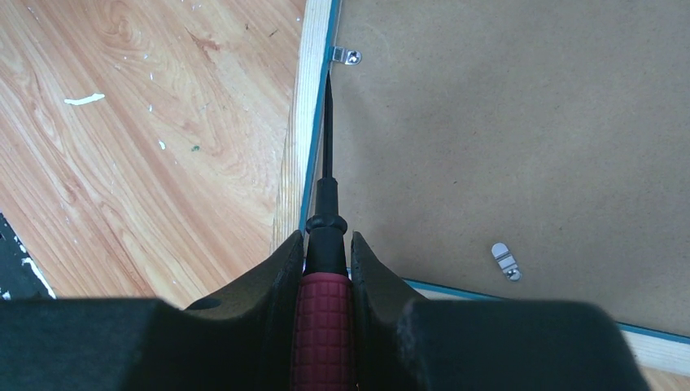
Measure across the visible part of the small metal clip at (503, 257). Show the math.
True size: about 2.2 cm
Edge pixels: (495, 244), (518, 280)
Apparent size = sqrt((518 - 495)^2 + (280 - 244)^2) = 43 px
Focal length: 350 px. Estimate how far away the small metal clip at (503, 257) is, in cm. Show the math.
Depth = focal length * true size / apparent size = 350 * 2.2 / 43 = 17.9 cm
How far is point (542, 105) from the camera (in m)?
0.179
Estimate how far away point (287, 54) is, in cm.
21.2
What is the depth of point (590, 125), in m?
0.175
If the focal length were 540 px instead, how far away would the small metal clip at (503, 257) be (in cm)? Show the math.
Depth = focal length * true size / apparent size = 540 * 2.2 / 43 = 27.6 cm
